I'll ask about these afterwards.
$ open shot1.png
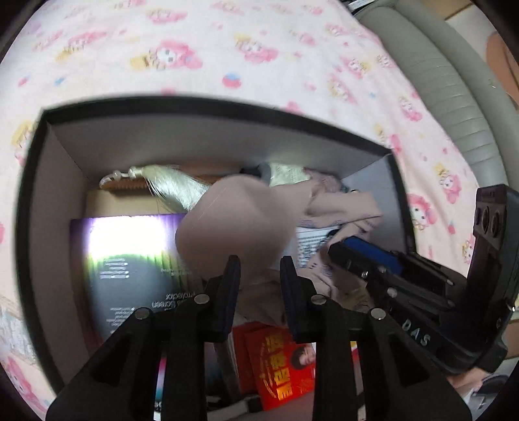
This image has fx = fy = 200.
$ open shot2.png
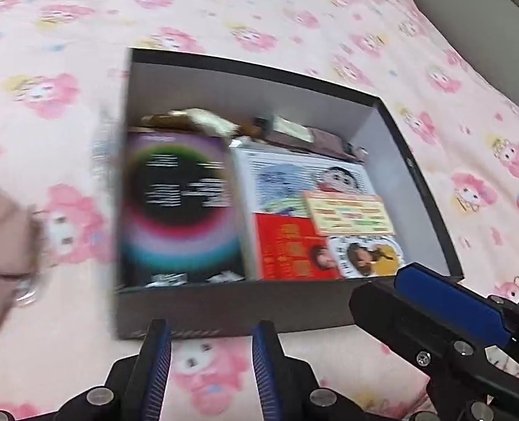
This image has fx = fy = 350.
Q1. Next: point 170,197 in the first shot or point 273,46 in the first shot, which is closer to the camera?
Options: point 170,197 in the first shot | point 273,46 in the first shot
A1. point 170,197 in the first shot

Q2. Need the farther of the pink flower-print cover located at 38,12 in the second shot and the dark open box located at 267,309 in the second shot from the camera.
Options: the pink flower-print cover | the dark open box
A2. the pink flower-print cover

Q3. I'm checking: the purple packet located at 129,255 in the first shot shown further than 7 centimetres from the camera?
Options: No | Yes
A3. Yes

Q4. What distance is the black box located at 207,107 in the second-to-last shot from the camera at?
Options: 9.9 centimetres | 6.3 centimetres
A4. 9.9 centimetres

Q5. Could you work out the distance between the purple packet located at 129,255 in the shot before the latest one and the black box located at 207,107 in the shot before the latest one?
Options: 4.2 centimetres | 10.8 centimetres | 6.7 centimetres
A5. 10.8 centimetres

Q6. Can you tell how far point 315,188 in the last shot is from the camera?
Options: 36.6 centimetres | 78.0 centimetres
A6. 36.6 centimetres

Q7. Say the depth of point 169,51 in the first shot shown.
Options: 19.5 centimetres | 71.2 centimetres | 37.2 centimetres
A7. 19.5 centimetres

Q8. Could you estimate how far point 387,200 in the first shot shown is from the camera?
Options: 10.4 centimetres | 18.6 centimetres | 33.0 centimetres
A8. 18.6 centimetres

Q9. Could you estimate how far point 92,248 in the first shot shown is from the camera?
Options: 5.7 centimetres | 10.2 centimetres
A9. 10.2 centimetres

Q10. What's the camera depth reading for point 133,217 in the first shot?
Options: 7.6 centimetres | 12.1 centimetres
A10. 12.1 centimetres

